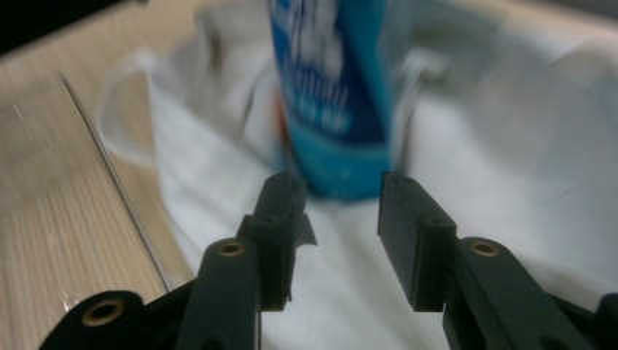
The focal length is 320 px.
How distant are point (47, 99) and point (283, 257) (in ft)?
1.51

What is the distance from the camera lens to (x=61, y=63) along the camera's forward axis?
0.44 m

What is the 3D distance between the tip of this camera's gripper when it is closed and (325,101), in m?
0.08

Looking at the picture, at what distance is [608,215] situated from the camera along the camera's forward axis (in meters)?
0.21

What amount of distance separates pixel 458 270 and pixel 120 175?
312 millimetres

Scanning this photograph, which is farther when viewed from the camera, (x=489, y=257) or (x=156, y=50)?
(x=156, y=50)

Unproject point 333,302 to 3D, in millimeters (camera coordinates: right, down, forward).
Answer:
(16, 81, 201)

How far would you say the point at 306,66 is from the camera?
0.541 ft

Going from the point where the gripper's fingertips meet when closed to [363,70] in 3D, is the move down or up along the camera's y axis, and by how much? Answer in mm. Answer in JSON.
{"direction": "up", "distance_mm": 60}

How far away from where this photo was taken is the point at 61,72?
16.68 inches

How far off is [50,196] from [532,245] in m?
0.40

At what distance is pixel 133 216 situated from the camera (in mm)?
266

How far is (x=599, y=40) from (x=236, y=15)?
13.86 inches

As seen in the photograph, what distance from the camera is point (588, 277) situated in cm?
19.2

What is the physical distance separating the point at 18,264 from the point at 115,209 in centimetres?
8.1

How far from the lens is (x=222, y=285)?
0.06 m

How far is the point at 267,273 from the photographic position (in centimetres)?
7.3

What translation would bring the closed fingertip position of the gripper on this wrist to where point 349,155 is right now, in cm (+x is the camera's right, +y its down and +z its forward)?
(1.6, -1.9, 8.4)

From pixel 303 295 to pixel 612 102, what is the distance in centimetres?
29.9

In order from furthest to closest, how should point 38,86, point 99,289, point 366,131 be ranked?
1. point 38,86
2. point 99,289
3. point 366,131

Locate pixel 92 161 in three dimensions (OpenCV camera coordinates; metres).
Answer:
(-0.216, -0.014, 0.314)

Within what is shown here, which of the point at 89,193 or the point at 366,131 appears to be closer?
the point at 366,131

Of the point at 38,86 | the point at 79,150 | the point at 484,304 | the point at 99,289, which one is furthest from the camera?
the point at 38,86

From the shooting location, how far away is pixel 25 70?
43.6 centimetres

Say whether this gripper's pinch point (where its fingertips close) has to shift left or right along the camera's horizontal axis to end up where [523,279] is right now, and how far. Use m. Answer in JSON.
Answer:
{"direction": "right", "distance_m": 0.032}

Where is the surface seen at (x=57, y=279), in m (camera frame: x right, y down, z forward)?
(-0.191, 0.080, 0.240)
